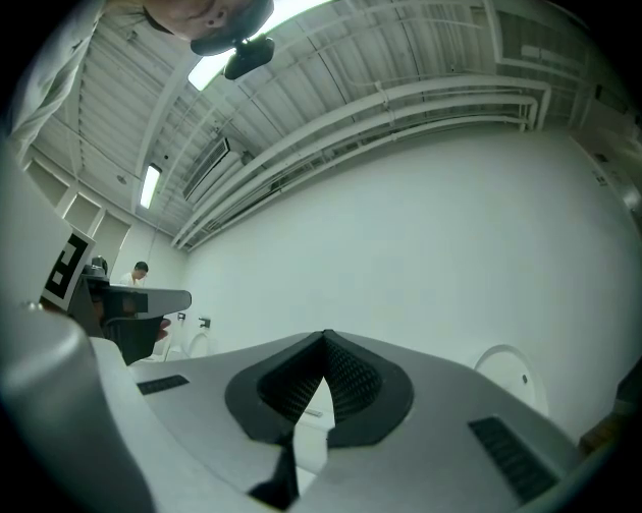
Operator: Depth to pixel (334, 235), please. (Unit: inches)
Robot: 42.4 in.
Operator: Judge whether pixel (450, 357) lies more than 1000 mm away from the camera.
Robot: No.
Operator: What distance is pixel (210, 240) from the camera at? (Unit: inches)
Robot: 94.6 in.
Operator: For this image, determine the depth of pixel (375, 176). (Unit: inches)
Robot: 43.8 in.
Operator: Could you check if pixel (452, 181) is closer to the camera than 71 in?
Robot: Yes.
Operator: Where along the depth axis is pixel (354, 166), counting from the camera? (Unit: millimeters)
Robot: 1286 mm.
